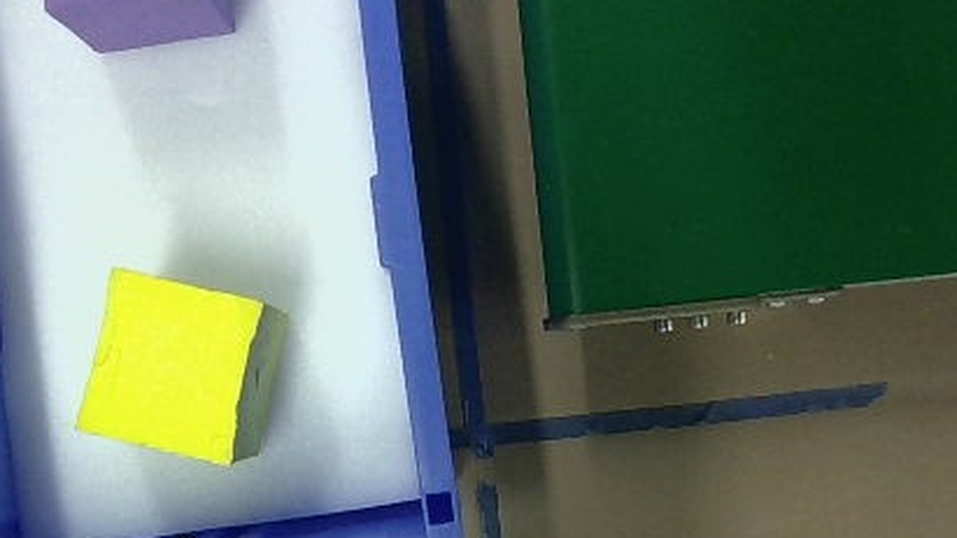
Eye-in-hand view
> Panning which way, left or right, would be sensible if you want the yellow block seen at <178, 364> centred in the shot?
left
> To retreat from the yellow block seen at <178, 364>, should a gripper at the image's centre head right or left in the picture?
right
